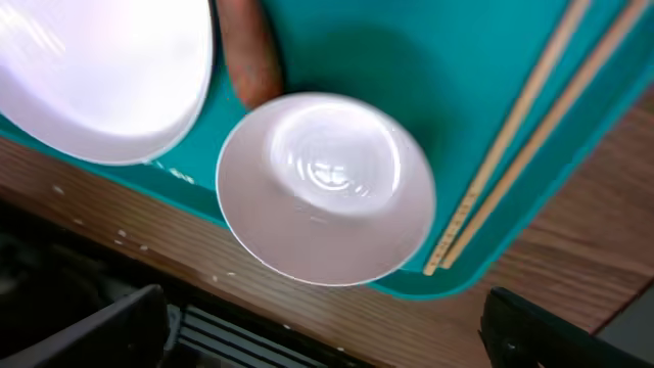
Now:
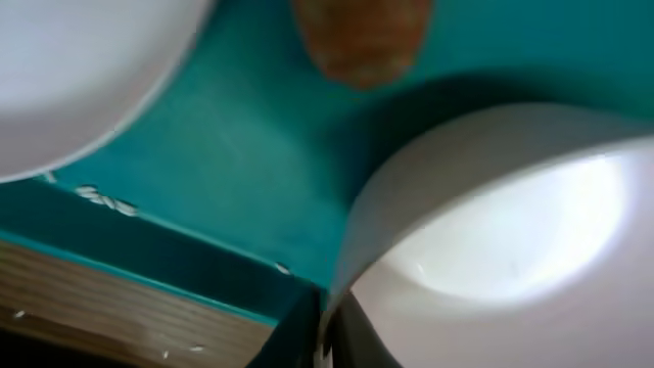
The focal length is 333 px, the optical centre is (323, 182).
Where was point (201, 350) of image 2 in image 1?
[233, 274]
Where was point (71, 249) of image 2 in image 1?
[166, 197]
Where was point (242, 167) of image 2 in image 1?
hidden
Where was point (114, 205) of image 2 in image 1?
[185, 177]
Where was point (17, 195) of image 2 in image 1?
[146, 173]
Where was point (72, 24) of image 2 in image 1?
[168, 98]
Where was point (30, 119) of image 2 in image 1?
[153, 136]
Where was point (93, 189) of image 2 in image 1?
[175, 168]
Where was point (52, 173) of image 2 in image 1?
[160, 163]
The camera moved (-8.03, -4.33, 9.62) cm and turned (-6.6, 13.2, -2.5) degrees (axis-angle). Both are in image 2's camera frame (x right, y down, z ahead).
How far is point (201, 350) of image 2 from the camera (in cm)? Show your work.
Same point in image 1: (233, 274)
Lens distortion: small
Without the rotation = (233, 274) rotated by (6.6, -13.2, 2.5) degrees = (144, 234)
Shift in y = 234 - 350 = -116 px
Pixels from centre = 234 - 182 = 52 px
Depth = (focal length * move down - pixels from centre * move ahead) / shift = (333 * (-4.33) - 52 * 9.62) / (-116) = (-1441.89 - 500.24) / (-116) = -1942.13 / (-116) = 16.7 cm
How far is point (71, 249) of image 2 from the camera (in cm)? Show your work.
Same point in image 1: (166, 197)
Lens distortion: small
Without the rotation = (166, 197) rotated by (6.6, -13.2, 2.5) degrees = (58, 148)
Shift in y = 148 - 249 = -101 px
Pixels from centre = 148 - 182 = -34 px
Depth = (focal length * move down - pixels from centre * move ahead) / shift = (333 * (-4.33) - (-34) * 9.62) / (-101) = (-1441.89 - (-327.08)) / (-101) = -1114.81 / (-101) = 11.0 cm
